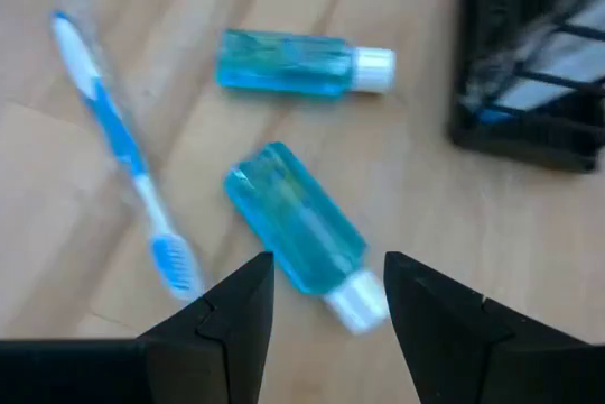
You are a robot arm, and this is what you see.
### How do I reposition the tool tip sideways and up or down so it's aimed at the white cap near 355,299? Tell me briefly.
1.5 centimetres right and 3.3 centimetres down, then it's aligned.

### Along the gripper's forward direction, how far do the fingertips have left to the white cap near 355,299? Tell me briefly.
2.8 centimetres along the approach axis.

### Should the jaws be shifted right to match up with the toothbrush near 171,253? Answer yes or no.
no

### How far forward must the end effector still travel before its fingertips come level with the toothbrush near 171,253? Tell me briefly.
Approx. 4.2 centimetres.

